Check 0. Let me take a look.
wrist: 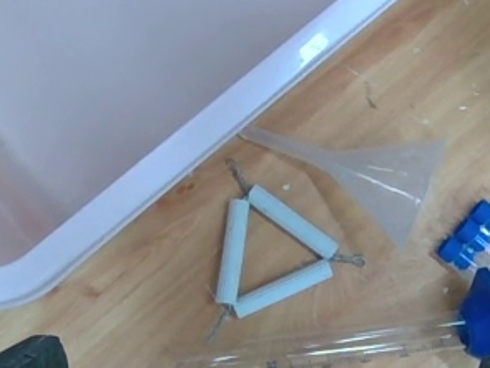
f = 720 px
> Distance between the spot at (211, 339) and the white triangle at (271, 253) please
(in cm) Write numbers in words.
Five centimetres
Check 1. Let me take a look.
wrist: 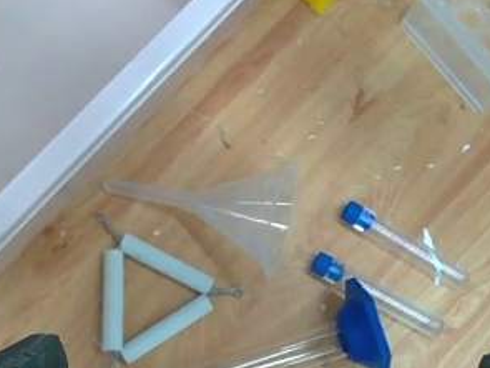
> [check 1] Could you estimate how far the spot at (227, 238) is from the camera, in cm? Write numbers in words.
Forty-one centimetres
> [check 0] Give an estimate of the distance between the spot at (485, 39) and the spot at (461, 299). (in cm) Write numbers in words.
Fourteen centimetres
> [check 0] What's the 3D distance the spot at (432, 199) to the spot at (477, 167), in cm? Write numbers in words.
Three centimetres
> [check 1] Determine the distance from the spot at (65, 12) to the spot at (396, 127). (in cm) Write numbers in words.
Twenty centimetres
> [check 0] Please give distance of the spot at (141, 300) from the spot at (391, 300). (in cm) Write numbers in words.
Thirteen centimetres
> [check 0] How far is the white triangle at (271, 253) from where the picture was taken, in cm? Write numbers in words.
Thirty-eight centimetres
